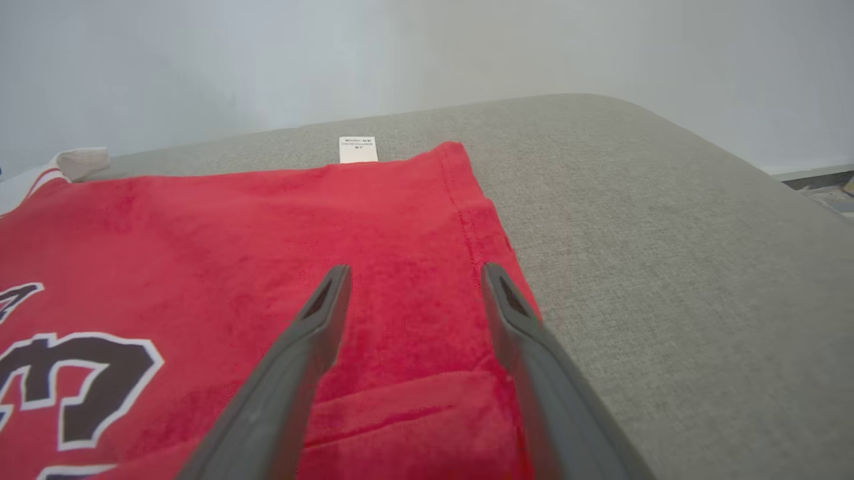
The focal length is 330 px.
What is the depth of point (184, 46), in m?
0.383
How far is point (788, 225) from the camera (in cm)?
17.3
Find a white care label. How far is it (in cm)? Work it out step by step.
Pixel: (357, 147)
Endpoints: (339, 150), (375, 150)
Size in pixels = 375 - 339 = 36 px
True size ≈ 2.7 cm
Distance = focal length · true size / size in pixels = 330 · 2.7 / 36 = 24.8 cm
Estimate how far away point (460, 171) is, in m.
0.214
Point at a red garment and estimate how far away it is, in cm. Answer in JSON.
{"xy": [164, 269], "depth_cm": 16.0}
